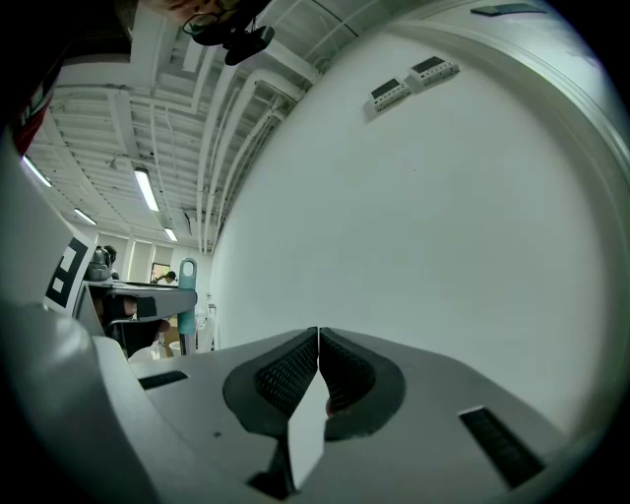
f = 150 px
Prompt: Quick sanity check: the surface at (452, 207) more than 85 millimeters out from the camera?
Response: yes

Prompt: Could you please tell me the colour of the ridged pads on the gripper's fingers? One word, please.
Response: Black

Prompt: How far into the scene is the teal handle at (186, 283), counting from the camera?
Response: about 149 millimeters

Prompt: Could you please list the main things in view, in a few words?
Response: Gripper, wall, ceiling pipes, lights, black-and-white marker, wall-mounted devices

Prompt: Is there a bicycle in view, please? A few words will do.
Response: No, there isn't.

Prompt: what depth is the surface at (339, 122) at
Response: about 338 millimeters

